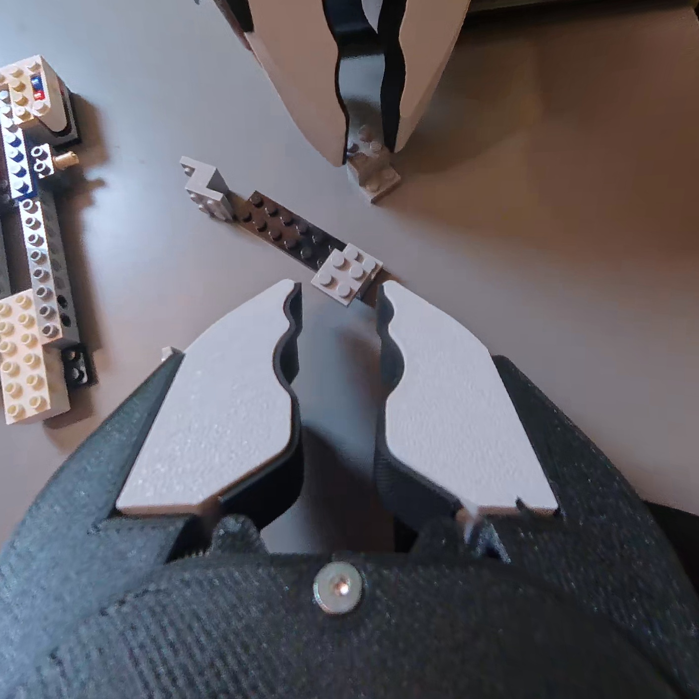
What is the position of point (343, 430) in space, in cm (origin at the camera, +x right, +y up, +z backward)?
(-0.3, -2.8, -14.8)

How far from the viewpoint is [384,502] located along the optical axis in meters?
0.08

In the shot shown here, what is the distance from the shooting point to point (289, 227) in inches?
6.33

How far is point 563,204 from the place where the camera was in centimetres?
15.9

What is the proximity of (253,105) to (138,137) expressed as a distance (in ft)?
0.18

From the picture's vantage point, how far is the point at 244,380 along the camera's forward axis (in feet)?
0.28

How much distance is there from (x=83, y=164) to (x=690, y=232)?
0.844 feet

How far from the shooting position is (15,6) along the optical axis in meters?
0.19

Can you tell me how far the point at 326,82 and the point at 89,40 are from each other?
0.523ft

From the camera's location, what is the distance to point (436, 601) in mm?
52

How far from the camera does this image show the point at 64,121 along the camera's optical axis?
0.545 feet

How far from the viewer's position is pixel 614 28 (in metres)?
0.17

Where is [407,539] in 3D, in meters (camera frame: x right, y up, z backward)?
(0.019, -0.062, -0.139)

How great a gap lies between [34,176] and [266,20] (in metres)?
0.12

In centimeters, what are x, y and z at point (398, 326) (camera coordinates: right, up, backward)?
(1.2, 0.7, -10.5)

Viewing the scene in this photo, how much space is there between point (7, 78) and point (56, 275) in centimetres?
9.5

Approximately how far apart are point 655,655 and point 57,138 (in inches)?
9.62

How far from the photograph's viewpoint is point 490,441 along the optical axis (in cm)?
7.6
